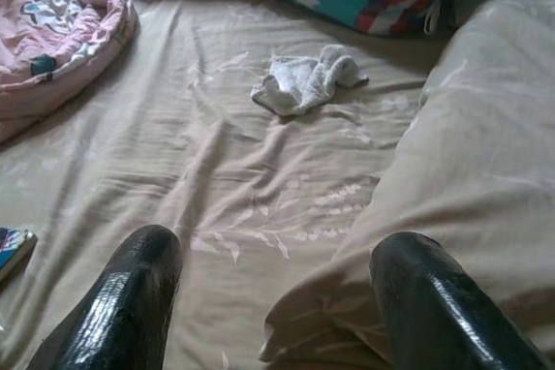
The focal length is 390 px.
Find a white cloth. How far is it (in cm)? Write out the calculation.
Location: (299, 82)
Endpoints: (256, 102), (350, 55)
Size in pixels = sqrt((350 - 256)^2 + (102 - 55)^2) = 105 px
True size ≈ 16.8 cm
Depth = focal length * true size / size in pixels = 390 * 16.8 / 105 = 62.4 cm
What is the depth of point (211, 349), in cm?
37.8
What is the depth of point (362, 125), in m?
0.581
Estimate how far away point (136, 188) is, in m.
0.539
